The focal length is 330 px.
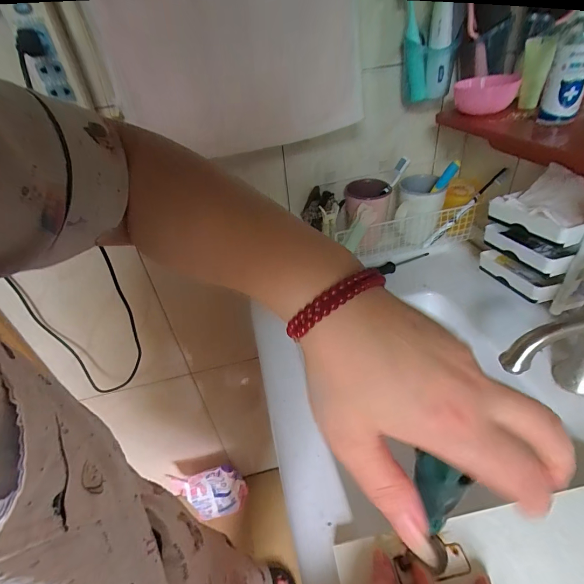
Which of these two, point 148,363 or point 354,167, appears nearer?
point 354,167

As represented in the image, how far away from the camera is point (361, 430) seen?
5.94 inches

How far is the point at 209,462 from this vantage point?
3.490ft

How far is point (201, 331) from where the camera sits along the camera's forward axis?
0.78 metres

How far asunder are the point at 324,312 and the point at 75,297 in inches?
27.71

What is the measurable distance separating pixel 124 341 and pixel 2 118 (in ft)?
2.19

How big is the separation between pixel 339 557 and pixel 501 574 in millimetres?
132

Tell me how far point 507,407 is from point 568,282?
412 mm

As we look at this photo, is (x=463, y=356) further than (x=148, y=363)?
No

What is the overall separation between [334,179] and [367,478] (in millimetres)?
534

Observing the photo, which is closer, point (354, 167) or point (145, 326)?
point (354, 167)

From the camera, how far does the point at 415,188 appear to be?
0.58 metres

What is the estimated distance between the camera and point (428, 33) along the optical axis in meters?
0.45

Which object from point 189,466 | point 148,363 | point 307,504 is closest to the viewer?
point 307,504

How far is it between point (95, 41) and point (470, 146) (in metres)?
0.62

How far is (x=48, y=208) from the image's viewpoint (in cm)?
18.2

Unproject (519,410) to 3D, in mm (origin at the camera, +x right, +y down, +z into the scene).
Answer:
(100, 52, 148)

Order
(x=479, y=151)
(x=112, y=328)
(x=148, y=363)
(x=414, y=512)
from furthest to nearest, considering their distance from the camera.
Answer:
(x=148, y=363) → (x=112, y=328) → (x=479, y=151) → (x=414, y=512)

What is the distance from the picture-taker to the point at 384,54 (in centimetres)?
49.1

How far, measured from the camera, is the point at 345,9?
0.37 meters

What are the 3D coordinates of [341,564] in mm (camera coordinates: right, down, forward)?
(44, 238, 292)

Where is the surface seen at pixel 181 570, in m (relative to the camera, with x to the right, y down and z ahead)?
(-0.092, 0.231, 0.278)

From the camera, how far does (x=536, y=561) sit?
280 millimetres
